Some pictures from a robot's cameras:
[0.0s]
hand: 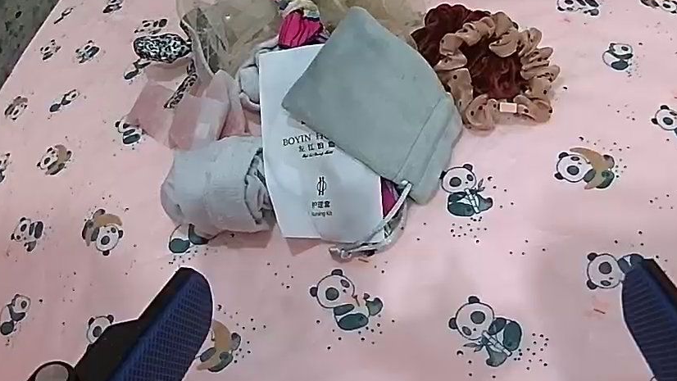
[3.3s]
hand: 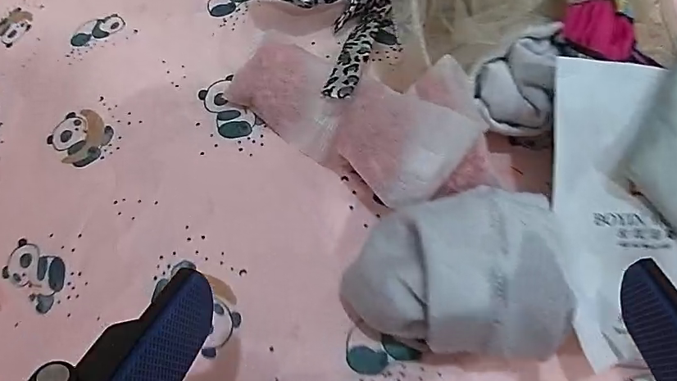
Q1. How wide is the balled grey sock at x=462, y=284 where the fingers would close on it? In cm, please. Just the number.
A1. 6.6

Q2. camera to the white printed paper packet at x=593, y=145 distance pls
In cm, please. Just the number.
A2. 16.4

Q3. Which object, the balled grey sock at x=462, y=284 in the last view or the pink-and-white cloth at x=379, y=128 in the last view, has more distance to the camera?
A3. pink-and-white cloth

